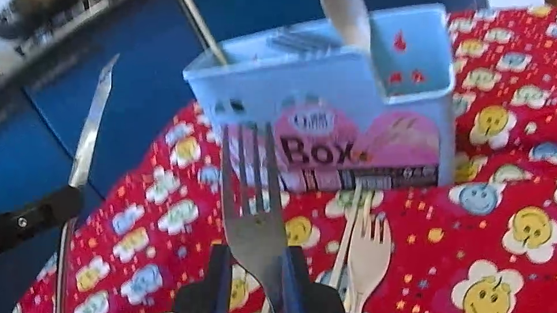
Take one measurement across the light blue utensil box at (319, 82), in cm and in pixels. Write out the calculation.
Real size ~ 12.9 cm
Opposite edges: (313, 21), (330, 190)
Apparent size = sqrt((330 - 313)**2 + (190 - 21)**2) = 170 px
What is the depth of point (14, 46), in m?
0.764
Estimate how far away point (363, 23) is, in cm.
22.4
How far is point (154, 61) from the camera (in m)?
0.711
